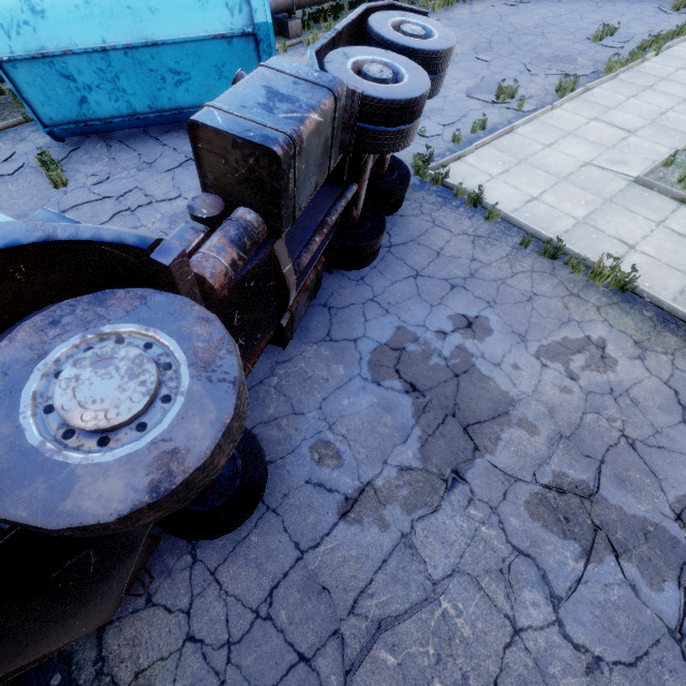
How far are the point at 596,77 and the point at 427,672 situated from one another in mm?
14788

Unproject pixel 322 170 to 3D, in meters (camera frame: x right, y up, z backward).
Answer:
(-0.22, 1.78, -3.54)

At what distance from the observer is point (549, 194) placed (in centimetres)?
709

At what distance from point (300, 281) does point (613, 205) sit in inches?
260

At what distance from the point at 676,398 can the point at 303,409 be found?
4.92 m

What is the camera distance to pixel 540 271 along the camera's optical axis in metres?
5.86

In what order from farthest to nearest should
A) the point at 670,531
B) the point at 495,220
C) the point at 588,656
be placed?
the point at 495,220 → the point at 670,531 → the point at 588,656

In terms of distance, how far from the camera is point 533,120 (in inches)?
350

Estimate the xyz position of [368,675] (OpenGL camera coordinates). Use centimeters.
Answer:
(22, -293, -302)

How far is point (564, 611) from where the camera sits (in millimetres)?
3312

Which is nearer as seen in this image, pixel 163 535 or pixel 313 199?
pixel 163 535

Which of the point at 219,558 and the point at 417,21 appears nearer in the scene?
the point at 219,558

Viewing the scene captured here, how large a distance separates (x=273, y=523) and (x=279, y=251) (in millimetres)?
2939

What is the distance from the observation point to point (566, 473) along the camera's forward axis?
3.99 meters

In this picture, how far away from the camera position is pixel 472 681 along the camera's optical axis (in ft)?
10.0

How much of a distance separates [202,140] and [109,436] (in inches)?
92.0

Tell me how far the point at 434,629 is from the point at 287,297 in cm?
358

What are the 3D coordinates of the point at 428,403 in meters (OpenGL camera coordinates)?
(1.13, -0.81, -4.56)

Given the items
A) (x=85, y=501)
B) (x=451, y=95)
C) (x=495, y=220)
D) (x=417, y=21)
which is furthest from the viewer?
(x=451, y=95)

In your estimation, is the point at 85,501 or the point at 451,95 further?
the point at 451,95

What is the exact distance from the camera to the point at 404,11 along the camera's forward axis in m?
5.15

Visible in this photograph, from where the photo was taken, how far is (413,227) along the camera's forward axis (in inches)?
260

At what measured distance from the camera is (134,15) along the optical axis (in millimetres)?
6871
